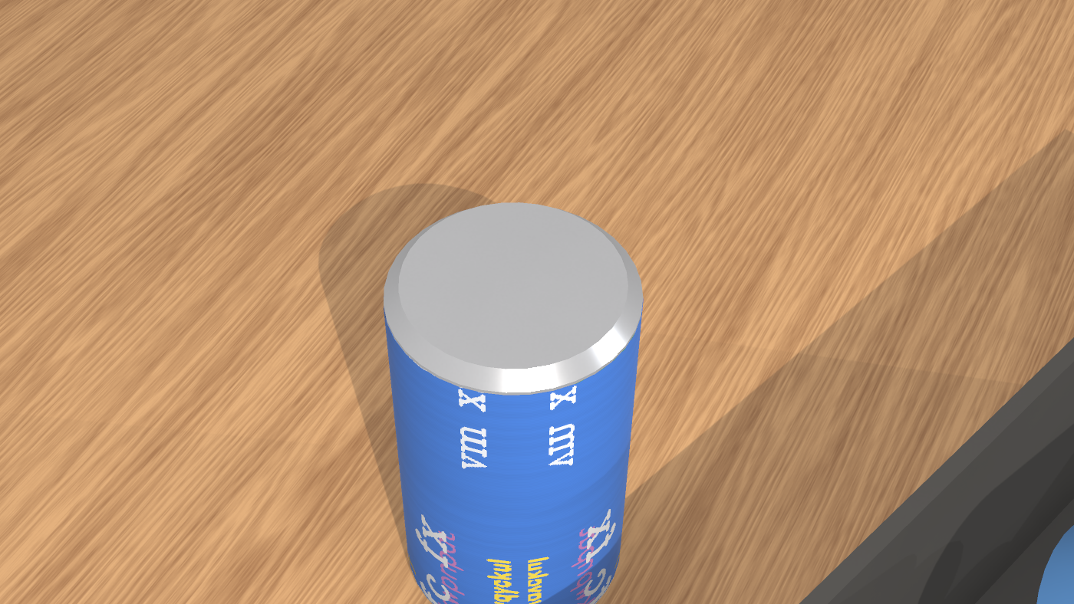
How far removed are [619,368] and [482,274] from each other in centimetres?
4.2

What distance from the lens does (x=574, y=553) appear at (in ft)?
1.356

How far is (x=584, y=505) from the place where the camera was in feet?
1.306

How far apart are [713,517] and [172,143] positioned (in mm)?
269

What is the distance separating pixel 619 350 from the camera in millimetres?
362

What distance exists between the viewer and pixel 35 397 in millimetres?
502

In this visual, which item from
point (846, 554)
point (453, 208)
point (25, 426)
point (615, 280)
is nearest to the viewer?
point (615, 280)

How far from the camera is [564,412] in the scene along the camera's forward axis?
1.191ft

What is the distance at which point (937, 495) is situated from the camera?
33.2cm

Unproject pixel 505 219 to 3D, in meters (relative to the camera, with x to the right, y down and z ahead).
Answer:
(-0.008, -0.022, 0.388)

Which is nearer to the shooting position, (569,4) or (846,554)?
(846,554)

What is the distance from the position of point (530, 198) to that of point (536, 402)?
22.4 cm

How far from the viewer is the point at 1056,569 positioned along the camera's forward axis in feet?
1.034

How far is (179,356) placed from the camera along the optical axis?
51.5 cm

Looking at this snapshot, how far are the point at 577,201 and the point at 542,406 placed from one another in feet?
0.727

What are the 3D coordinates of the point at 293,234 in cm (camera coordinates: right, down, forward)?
(-9.2, -2.5, 55.6)

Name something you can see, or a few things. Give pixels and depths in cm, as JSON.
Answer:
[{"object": "can", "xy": [513, 402], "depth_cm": 35.6}]

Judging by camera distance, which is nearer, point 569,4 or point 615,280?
point 615,280
